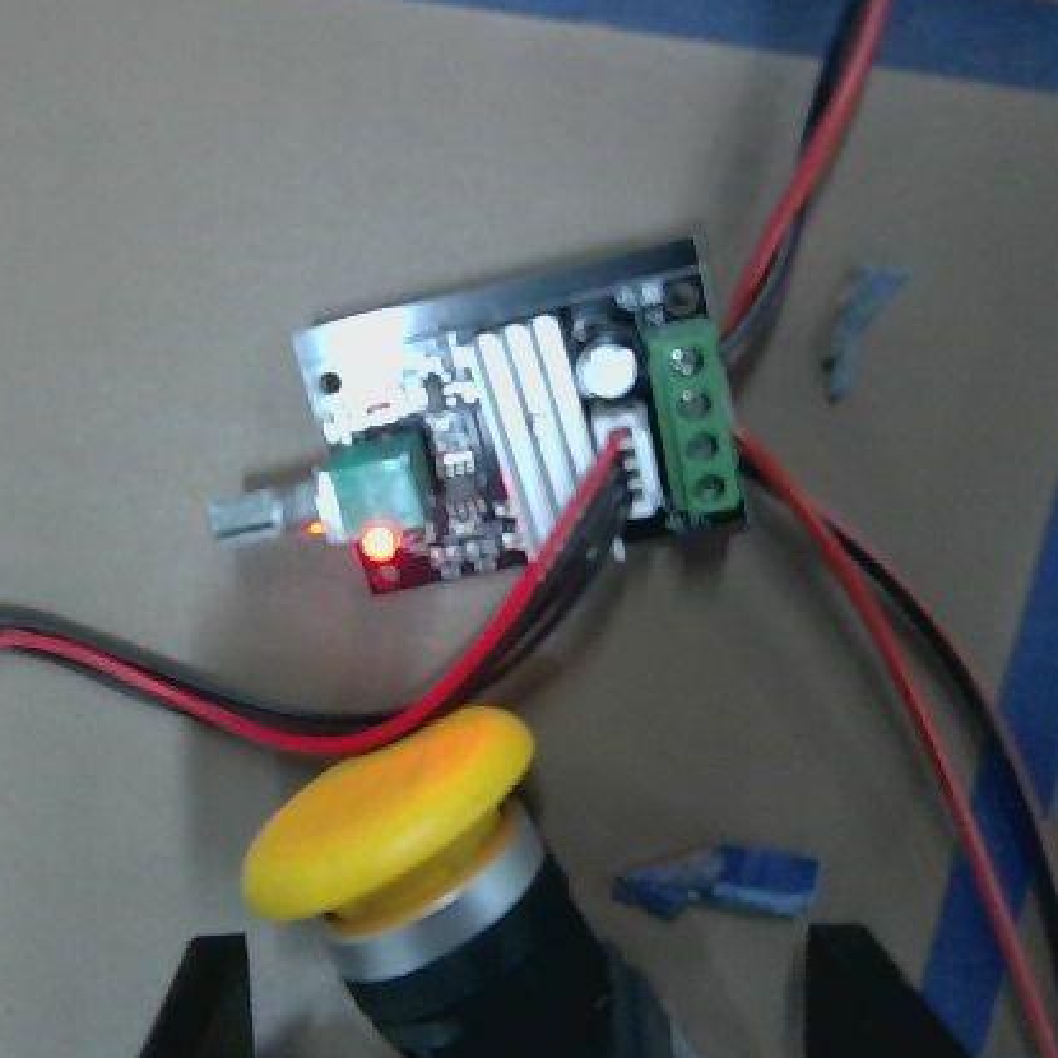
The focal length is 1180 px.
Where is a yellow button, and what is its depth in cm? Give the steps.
Position in the image: (391, 811)
Endpoints: (245, 890), (530, 736)
Size in the image = √((530 - 245)² + (890 - 736)²) = 324 px
True size ≈ 3.7 cm
Distance = focal length × true size / size in the image = 1180 × 3.7 / 324 = 13.5 cm
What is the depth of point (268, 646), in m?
0.160
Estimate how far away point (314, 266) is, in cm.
15.0
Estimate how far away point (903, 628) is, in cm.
14.9
